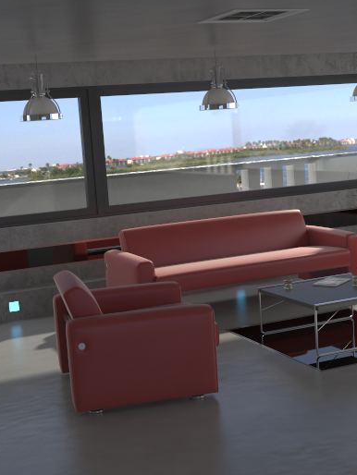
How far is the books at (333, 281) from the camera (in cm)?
752.6
